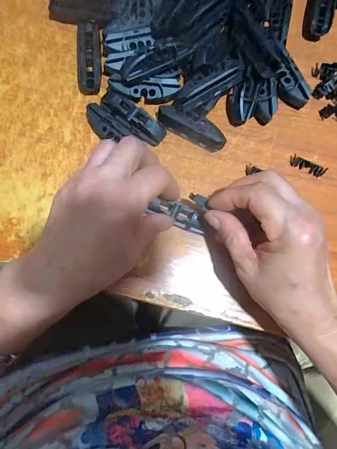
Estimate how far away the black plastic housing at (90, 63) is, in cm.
32.4
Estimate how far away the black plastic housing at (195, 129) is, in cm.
31.4
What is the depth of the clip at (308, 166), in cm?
32.2
